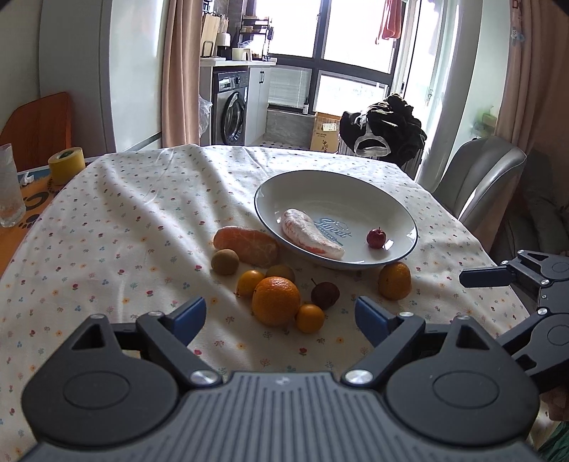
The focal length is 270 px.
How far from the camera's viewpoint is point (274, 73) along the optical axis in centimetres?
248.0

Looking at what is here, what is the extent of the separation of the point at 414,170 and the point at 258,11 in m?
2.42

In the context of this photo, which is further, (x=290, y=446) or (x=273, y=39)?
(x=273, y=39)

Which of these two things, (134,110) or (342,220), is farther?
(134,110)

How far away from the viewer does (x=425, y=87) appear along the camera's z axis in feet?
4.37

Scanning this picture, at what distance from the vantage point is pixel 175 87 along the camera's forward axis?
3.330 ft

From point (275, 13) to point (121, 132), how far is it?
7.889 feet

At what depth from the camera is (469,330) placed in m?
0.07

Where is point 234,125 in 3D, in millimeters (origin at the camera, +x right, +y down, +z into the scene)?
(-358, -855, 1888)

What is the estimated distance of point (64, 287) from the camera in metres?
0.20

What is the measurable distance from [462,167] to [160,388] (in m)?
1.39

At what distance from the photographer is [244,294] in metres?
0.23

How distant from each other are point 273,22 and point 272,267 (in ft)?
9.84

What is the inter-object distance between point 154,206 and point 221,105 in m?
1.51

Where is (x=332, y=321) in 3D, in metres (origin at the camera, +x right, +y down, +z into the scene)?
(0.047, 0.077, 0.231)

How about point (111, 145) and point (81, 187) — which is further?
point (111, 145)

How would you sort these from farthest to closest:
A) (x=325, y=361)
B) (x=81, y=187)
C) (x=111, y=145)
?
(x=111, y=145) > (x=81, y=187) > (x=325, y=361)

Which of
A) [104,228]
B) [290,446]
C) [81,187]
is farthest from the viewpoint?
[81,187]

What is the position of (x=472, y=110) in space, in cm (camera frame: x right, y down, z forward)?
(97.0, -64.3, 96.6)

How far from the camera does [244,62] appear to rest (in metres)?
1.63

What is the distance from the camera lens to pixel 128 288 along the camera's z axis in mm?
226

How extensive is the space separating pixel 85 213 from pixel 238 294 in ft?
0.87

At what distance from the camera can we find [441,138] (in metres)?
1.10
